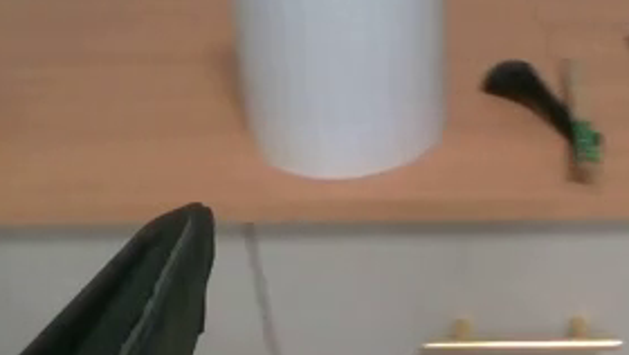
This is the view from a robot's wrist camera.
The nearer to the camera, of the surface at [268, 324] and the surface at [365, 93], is the surface at [365, 93].
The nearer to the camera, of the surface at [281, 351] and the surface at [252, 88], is the surface at [252, 88].
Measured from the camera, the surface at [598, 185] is 467 millimetres away.
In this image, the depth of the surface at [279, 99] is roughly 482 millimetres.
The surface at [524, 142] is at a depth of 518 millimetres.
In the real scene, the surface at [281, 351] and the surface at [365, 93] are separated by 230 millimetres, point to point.
